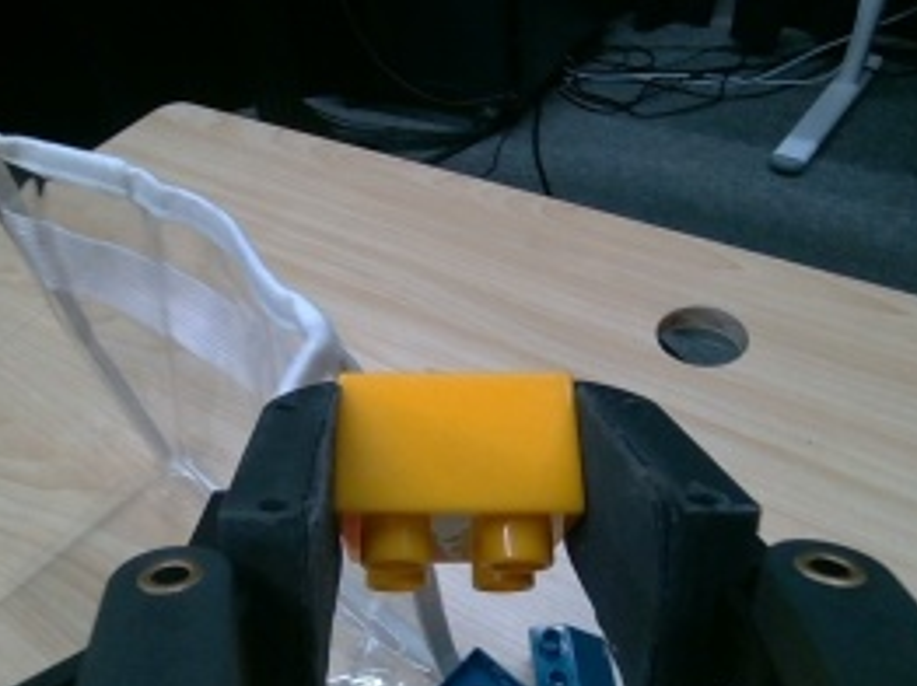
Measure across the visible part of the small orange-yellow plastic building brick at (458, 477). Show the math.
True span: about 2.4 cm
Endpoints: (458, 376), (458, 558)
Span in the image = 558 - 376 = 182 px
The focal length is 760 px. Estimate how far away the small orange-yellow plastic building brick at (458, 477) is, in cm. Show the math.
Depth = focal length * true span / span in the image = 760 * 2.4 / 182 = 10.0 cm
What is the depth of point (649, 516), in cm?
7.6
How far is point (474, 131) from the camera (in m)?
1.828
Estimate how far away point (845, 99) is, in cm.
166.6
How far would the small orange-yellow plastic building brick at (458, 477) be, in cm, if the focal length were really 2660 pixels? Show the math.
Depth = focal length * true span / span in the image = 2660 * 2.4 / 182 = 35.1 cm
